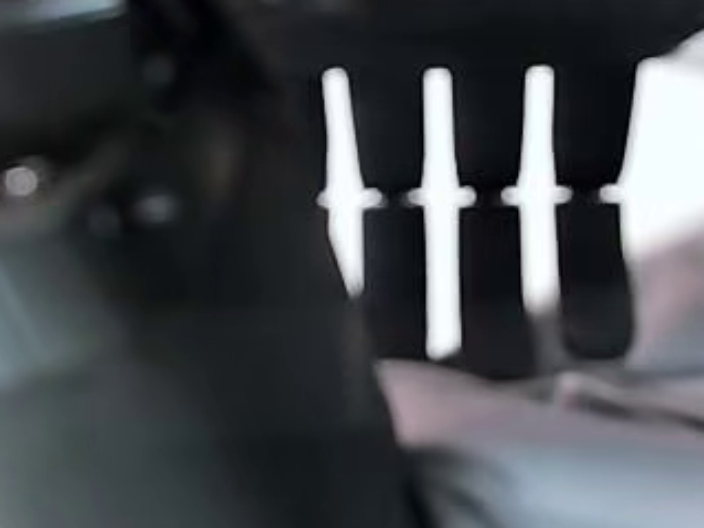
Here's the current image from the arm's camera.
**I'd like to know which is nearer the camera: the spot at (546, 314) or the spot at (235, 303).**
The spot at (235, 303).

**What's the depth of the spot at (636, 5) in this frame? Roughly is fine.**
6 centimeters.

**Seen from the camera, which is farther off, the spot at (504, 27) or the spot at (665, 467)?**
The spot at (665, 467).

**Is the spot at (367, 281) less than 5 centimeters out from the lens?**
Nope.

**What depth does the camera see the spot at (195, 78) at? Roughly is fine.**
6 centimeters.

